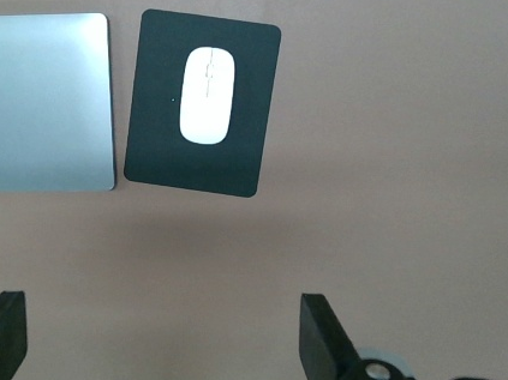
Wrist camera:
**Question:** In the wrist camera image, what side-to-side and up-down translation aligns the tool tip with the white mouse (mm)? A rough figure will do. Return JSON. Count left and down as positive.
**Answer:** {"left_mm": -28, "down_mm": -98}

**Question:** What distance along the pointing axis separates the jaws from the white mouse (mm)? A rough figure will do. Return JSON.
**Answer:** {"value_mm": 388}

